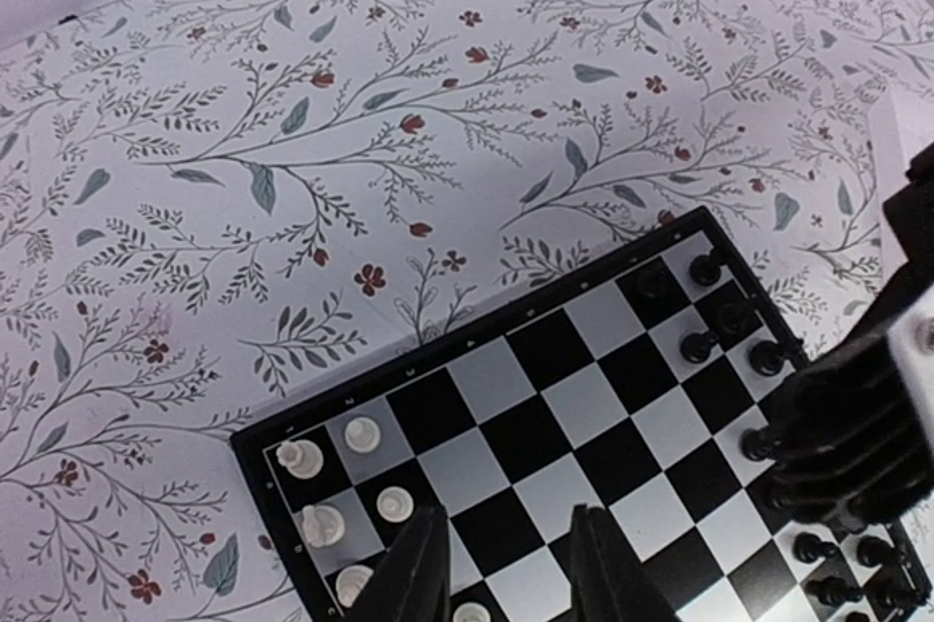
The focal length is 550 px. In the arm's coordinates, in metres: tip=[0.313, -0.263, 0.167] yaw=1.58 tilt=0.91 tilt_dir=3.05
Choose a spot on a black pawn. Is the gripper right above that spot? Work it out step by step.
Black pawn: pixel (809, 548)
Going straight down, the gripper lands at: (472, 516)
Offset right in the picture ≈ 0.166 m
Offset up in the picture ≈ -0.031 m
Picture right, in the arm's axes = (cos(yaw), sin(yaw)) = (cos(1.58), sin(1.58)) = (-0.009, 1.000)
Picture up, in the arm's axes = (-sin(yaw), cos(yaw)) = (-1.000, -0.009)
Move = offset right × picture right + offset up × picture up = 0.166 × (-0.009, 1.000) + (-0.031) × (-1.000, -0.009) = (0.030, 0.166) m
Target = tip + move = (0.313, -0.263) + (0.030, 0.166) = (0.343, -0.097) m
Distance to move = √(0.030² + 0.166²) = 0.169 m
Lined up (within 0.02 m)? 0.169 ≥ 0.02, so no
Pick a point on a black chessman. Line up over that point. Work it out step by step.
Black chessman: pixel (830, 590)
Going straight down, the gripper lands at: (472, 516)
Offset right in the picture ≈ 0.179 m
Offset up in the picture ≈ -0.056 m
Picture right, in the arm's axes = (cos(yaw), sin(yaw)) = (cos(1.58), sin(1.58)) = (-0.009, 1.000)
Picture up, in the arm's axes = (-sin(yaw), cos(yaw)) = (-1.000, -0.009)
Move = offset right × picture right + offset up × picture up = 0.179 × (-0.009, 1.000) + (-0.056) × (-1.000, -0.009) = (0.054, 0.180) m
Target = tip + move = (0.313, -0.263) + (0.054, 0.180) = (0.367, -0.083) m
Distance to move = √(0.054² + 0.180²) = 0.188 m
Lined up before the move (within 0.02 m)? 0.188 ≥ 0.02, so no
